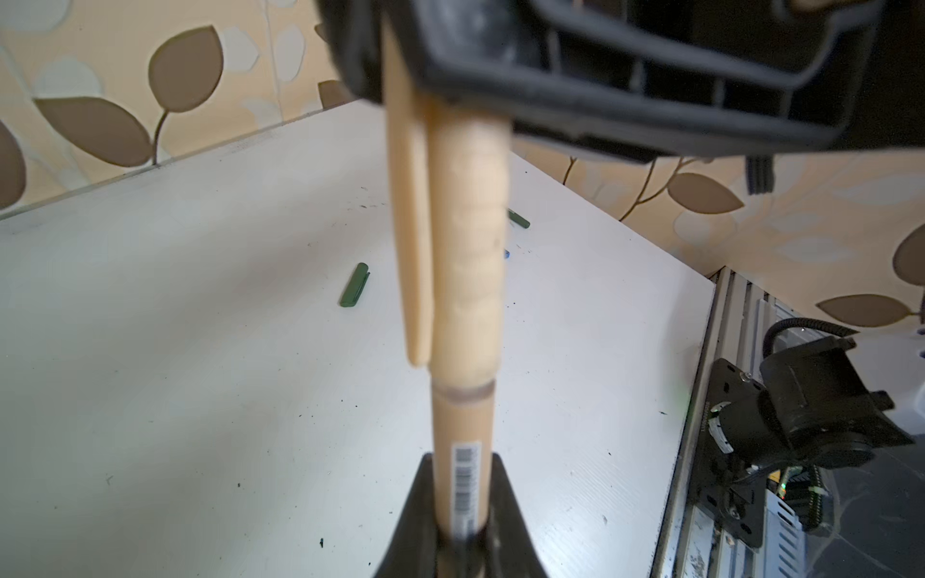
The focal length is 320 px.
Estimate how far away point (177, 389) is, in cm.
28.9
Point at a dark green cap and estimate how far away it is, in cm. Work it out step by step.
Pixel: (354, 285)
Opposite edges: (345, 307), (366, 264)
Size in the image = √((366 − 345)² + (307 − 264)²) = 48 px
Actual size ≈ 5.6 cm
Depth = focal length × actual size ÷ size in the image = 320 × 5.6 ÷ 48 = 37.3 cm
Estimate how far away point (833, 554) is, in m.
0.324
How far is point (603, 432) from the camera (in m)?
0.350
